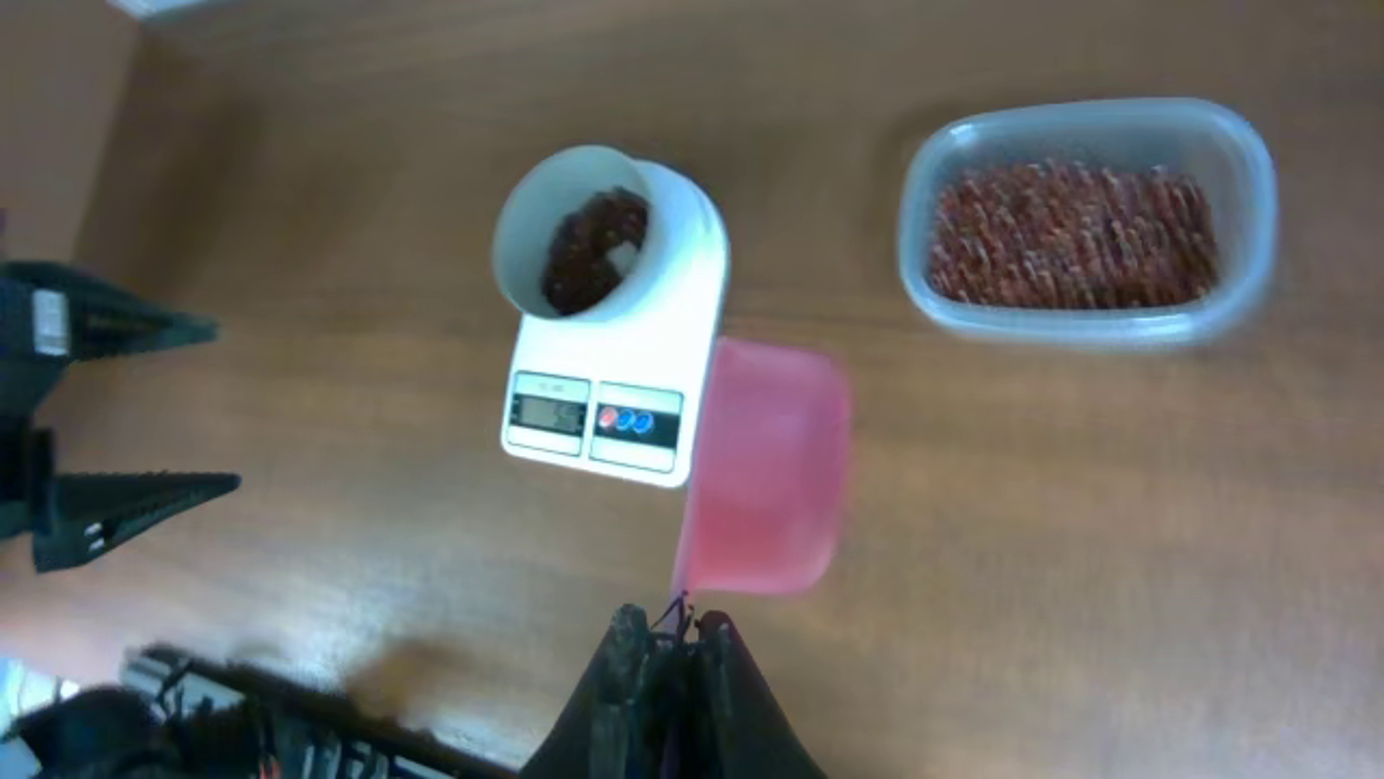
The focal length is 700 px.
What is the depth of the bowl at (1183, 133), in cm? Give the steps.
Actual size ≈ 12.7 cm
Opposite edges: (1087, 102), (1087, 347)
Size in pixels = 347 − 102 = 245 px
Depth = focal length × actual size ÷ size in pixels = 700 × 12.7 ÷ 245 = 36.3 cm
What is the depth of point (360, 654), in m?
0.558
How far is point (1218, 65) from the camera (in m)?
0.403
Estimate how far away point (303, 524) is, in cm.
61.4
